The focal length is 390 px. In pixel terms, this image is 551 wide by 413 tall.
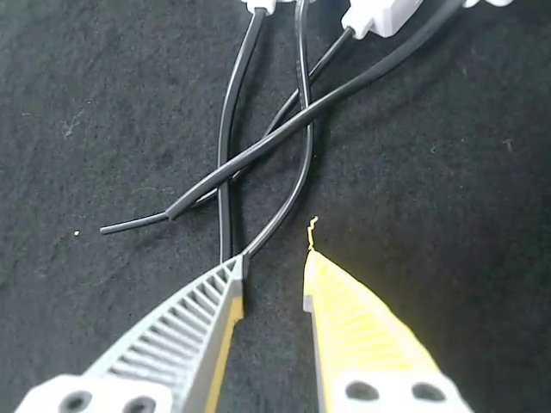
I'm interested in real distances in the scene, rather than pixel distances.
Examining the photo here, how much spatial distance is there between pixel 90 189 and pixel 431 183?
146 millimetres

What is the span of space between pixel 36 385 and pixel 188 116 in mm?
136

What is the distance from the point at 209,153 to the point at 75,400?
0.365 ft

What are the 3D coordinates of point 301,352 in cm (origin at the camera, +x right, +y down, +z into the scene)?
(1.3, 5.5, 14.3)

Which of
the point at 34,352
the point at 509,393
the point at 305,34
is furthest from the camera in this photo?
the point at 34,352

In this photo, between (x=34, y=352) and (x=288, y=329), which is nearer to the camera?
(x=288, y=329)

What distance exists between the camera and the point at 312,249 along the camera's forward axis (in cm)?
14.7

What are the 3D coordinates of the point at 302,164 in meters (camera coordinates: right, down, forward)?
(0.014, -0.014, 0.151)

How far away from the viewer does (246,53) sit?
16.2cm

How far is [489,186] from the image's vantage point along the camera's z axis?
0.439 feet

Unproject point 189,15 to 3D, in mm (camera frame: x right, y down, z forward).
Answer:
(-35, -85, 180)

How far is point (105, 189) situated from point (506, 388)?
171mm

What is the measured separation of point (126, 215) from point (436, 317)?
0.426 ft

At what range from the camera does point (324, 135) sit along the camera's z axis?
6.03 inches

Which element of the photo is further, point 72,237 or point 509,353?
point 72,237

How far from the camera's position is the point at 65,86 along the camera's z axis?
19.5cm

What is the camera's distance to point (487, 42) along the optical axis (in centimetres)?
14.2

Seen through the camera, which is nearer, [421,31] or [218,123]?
[421,31]

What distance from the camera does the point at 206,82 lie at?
17.2 centimetres

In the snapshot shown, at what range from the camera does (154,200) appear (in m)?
0.17

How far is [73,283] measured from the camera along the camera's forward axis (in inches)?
6.91

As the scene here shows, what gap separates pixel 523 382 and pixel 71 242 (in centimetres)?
18.2

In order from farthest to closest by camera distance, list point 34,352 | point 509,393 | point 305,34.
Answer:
point 34,352
point 305,34
point 509,393
